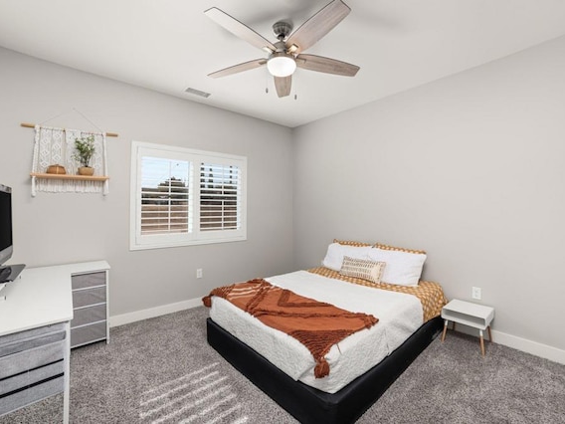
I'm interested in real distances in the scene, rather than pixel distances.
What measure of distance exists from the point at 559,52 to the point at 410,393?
3.03m

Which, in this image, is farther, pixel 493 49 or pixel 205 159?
pixel 205 159

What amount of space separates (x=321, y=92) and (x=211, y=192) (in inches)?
76.9

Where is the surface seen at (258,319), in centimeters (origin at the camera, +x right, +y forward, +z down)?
(-19, 210, 83)

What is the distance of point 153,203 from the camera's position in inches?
132

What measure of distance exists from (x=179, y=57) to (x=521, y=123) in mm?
3221

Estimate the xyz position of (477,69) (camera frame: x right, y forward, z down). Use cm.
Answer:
(196, 274, -143)

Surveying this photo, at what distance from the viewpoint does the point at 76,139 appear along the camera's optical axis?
2831 millimetres

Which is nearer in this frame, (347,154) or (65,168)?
(65,168)

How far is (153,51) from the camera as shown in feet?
8.16

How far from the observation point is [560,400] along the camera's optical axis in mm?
1869

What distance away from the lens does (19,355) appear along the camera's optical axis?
1301 millimetres

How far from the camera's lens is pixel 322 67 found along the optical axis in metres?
2.16

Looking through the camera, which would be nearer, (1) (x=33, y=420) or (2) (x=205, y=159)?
(1) (x=33, y=420)

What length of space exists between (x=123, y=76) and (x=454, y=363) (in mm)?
4234

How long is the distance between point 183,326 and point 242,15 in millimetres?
3023

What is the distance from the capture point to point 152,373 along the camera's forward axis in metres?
2.21

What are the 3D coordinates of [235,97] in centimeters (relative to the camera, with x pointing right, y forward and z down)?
(-60, 348, -145)

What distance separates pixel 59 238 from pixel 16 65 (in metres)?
1.65

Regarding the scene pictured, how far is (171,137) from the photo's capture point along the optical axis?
11.4 feet

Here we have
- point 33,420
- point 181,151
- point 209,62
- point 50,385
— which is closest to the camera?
point 50,385

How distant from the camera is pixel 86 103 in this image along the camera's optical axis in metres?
2.89

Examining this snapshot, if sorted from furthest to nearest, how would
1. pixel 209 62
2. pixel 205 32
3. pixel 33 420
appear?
pixel 209 62 → pixel 205 32 → pixel 33 420
